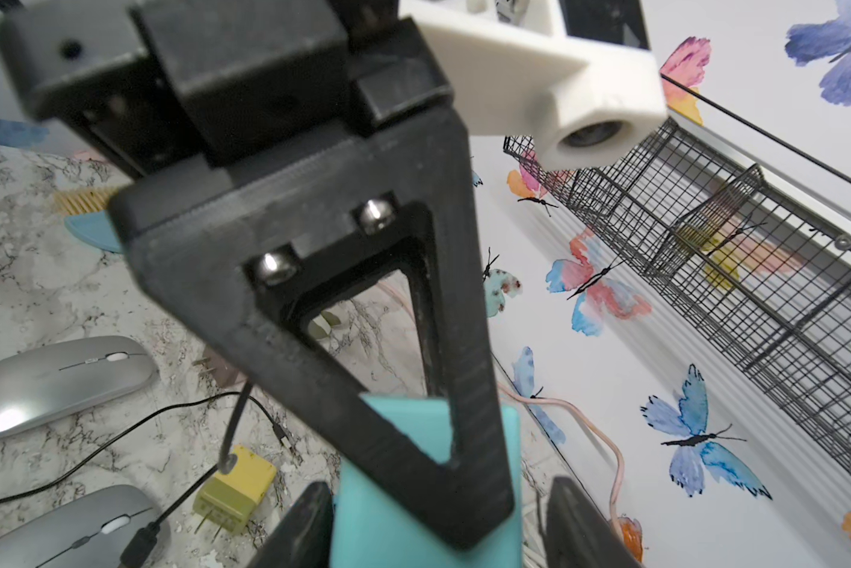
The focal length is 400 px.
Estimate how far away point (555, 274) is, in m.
0.61
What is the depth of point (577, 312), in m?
0.59
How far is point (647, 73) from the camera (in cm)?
11.6
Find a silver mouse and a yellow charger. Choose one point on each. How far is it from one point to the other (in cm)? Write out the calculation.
Silver mouse: at (59, 378), depth ≈ 29.6 cm
Yellow charger: at (232, 494), depth ≈ 29.7 cm
Offset in the image plane ≈ 14.9 cm
Depth offset = 29.7 - 29.6 = 0.1 cm
Straight-line distance = sqrt(offset in the image plane^2 + depth offset^2) = sqrt(14.9^2 + 0.1^2) = 14.9 cm
